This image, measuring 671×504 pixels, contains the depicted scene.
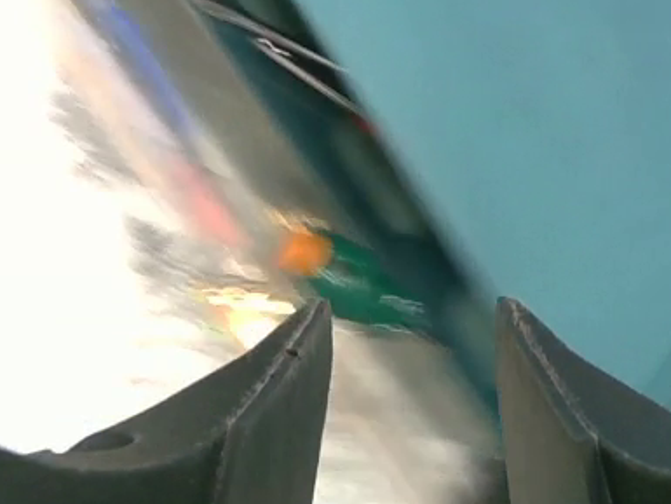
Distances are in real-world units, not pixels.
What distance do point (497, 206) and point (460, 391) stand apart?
126mm

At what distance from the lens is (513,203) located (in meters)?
0.279

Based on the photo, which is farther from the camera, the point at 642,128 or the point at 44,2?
the point at 44,2

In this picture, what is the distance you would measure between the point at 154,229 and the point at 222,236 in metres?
0.036

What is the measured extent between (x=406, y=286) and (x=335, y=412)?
111 millimetres

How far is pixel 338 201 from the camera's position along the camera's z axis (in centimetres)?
32.8

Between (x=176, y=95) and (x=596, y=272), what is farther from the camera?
(x=176, y=95)

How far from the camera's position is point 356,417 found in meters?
0.418

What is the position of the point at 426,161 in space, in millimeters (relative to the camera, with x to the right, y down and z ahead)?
(35, -35, 260)

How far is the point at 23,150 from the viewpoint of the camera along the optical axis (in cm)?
35.1

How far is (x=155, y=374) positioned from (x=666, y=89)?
30.0 centimetres

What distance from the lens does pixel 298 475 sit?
11.6 centimetres

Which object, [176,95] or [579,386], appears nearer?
[579,386]

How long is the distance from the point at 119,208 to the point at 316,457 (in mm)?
265

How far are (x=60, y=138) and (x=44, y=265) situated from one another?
0.209 feet

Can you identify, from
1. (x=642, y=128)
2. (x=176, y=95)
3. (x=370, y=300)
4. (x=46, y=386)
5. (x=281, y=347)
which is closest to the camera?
(x=281, y=347)

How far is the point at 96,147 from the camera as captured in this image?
14.36 inches

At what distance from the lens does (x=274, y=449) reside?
0.321 ft

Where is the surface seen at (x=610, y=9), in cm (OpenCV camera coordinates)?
(13.2, -11.6, 31.0)

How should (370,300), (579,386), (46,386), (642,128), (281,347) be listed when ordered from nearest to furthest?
(579,386) < (281,347) < (370,300) < (642,128) < (46,386)

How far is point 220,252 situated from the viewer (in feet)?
1.276

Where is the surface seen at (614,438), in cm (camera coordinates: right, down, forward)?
(3.1, 2.0, 7.2)

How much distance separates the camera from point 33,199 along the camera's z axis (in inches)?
13.84
